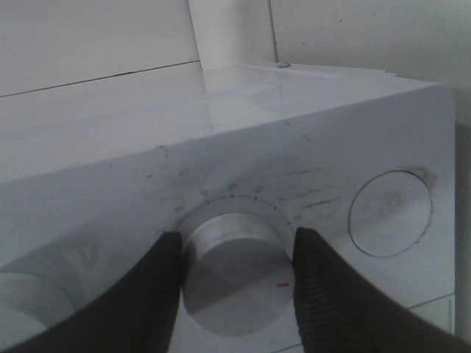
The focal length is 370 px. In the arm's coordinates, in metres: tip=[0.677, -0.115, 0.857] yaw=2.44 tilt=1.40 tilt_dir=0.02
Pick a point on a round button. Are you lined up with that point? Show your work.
Round button: pixel (390, 213)
Spot straight below the gripper: (236, 257)
Error right in the picture ≈ -0.006 m, after correcting for the viewing angle (in raw pixels, the point is right of the landing spot)
Error up in the picture ≈ -0.012 m, after correcting for the viewing angle (in raw pixels, the point is above the landing spot)
Picture right, in the arm's axes = (cos(yaw), sin(yaw)) = (cos(2.44), sin(2.44)) = (-0.764, 0.645)
Picture up, in the arm's axes = (-sin(yaw), cos(yaw)) = (-0.645, -0.764)
Move = error right * picture right + error up * picture up = -0.006 * (-0.764, 0.645) + (-0.012) * (-0.645, -0.764) = (0.012, 0.005) m
Target = tip + move = (0.677, -0.115) + (0.012, 0.005) = (0.689, -0.110) m
Length of the move = sqrt(0.012^2 + 0.005^2) = 0.013 m
Lined up (within 0.02 m)? 0.013 < 0.02, so yes
